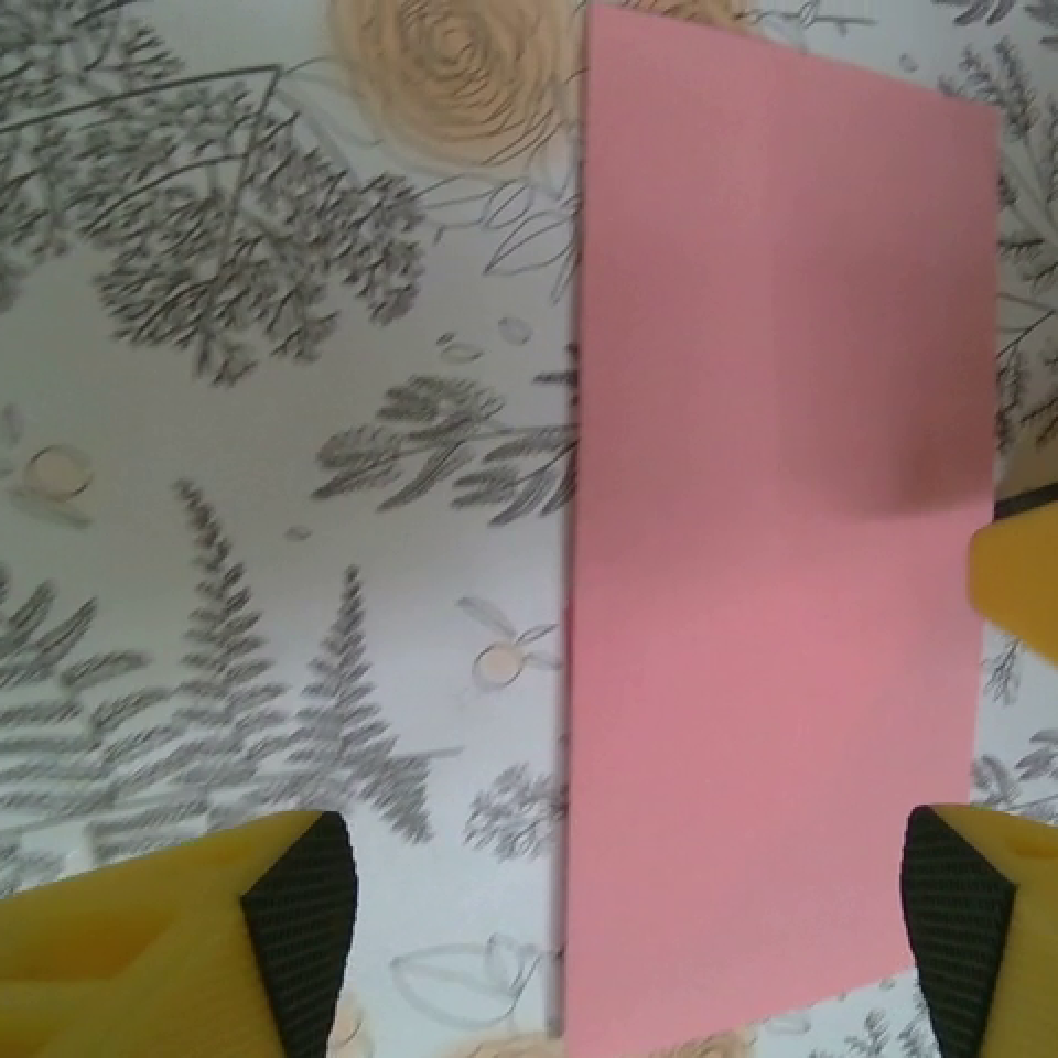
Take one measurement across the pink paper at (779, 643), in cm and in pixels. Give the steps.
Actual span ~ 19.8 cm
Edge pixels: (769, 1016), (796, 53)
Span in pixels = sqrt((796 - 769)**2 + (1016 - 53)**2) = 963 px
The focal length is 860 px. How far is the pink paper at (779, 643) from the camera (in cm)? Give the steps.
Distance = focal length * actual span / span in pixels = 860 * 19.8 / 963 = 17.7 cm
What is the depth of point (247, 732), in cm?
13.5
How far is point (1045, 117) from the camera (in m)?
0.192
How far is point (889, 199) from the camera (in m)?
0.176
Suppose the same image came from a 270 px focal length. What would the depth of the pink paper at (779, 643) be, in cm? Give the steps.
Distance = focal length * actual span / span in pixels = 270 * 19.8 / 963 = 5.6 cm
